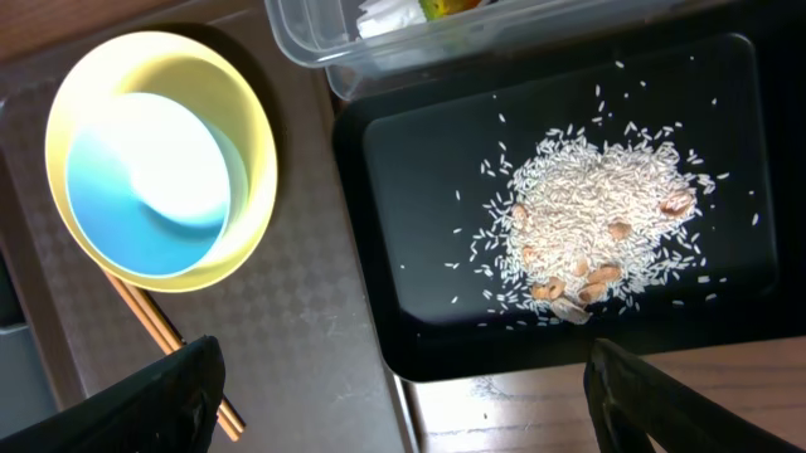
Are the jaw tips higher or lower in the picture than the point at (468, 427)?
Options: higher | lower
higher
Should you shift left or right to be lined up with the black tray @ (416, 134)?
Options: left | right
right
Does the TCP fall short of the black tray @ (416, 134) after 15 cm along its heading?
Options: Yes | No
Yes
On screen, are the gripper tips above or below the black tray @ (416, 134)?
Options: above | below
below
